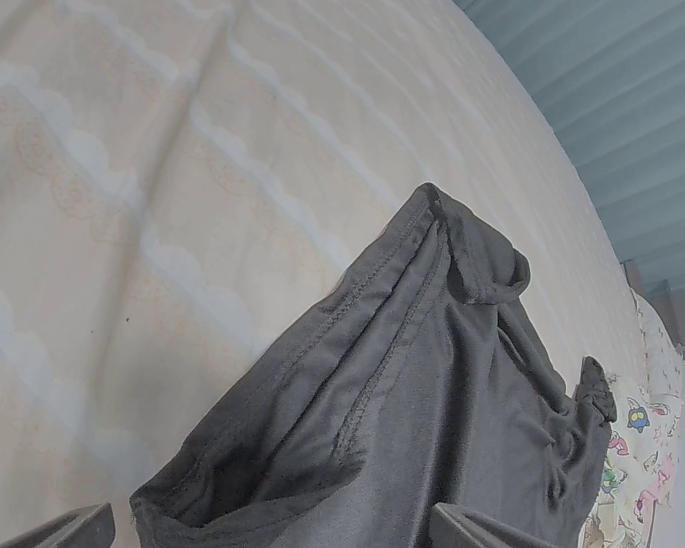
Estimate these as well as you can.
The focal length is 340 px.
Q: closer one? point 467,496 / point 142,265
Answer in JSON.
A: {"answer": "point 142,265"}
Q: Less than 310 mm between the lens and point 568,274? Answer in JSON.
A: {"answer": false}
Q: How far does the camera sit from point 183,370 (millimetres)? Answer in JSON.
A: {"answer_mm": 123}
